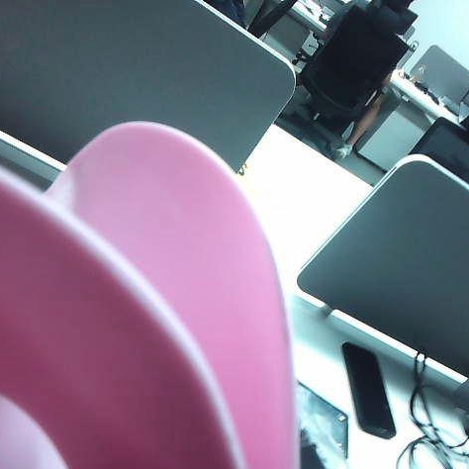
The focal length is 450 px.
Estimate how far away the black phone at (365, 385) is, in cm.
78.6
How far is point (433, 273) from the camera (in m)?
0.795
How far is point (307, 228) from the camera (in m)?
1.069
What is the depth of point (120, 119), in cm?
66.1
